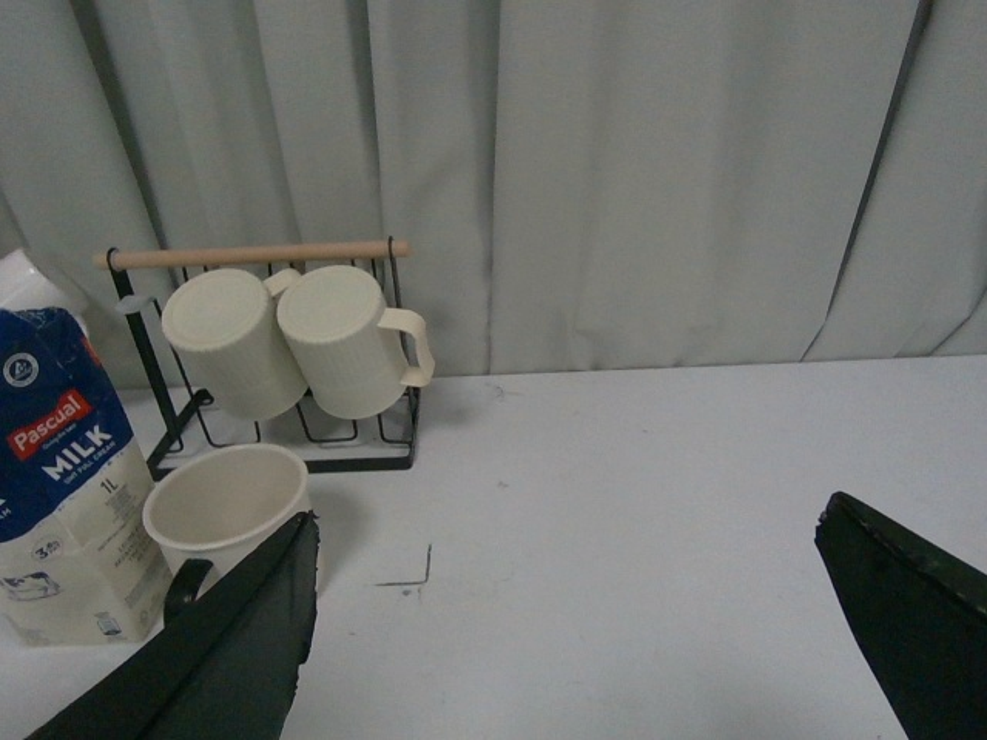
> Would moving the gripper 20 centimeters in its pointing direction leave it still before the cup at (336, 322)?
yes
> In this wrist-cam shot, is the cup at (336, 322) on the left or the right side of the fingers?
left
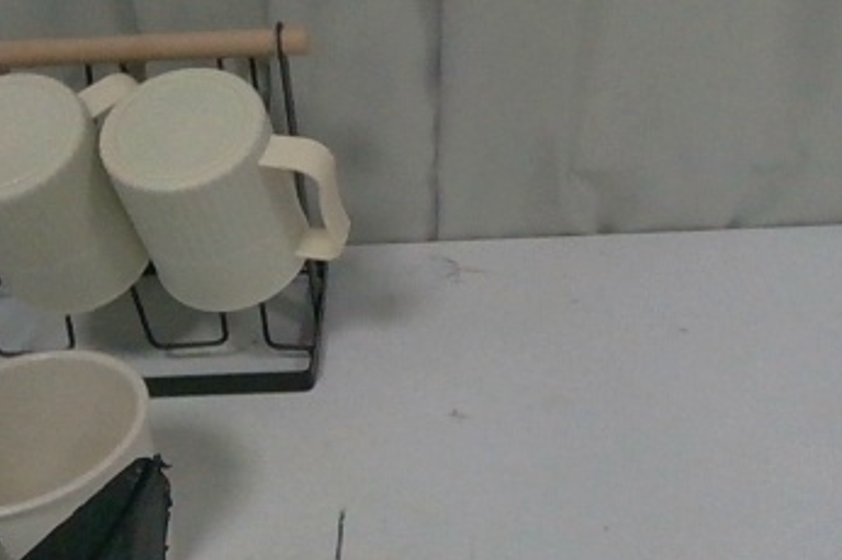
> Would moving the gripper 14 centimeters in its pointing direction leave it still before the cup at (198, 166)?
yes
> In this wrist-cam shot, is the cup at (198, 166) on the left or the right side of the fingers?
left
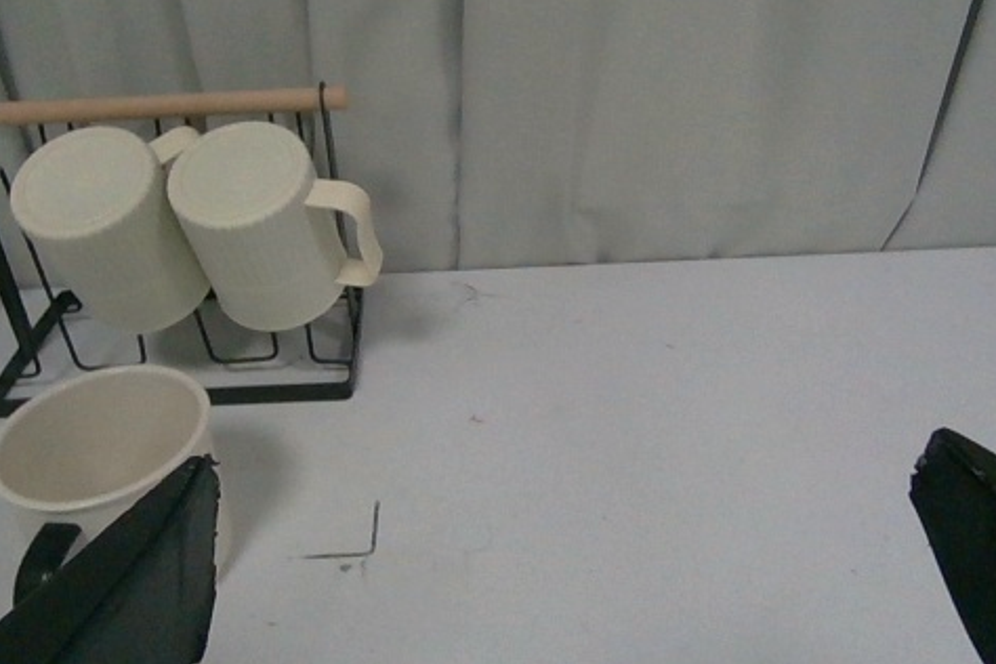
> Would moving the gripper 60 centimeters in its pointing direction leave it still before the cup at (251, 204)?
no
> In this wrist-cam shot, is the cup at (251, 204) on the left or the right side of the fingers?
left
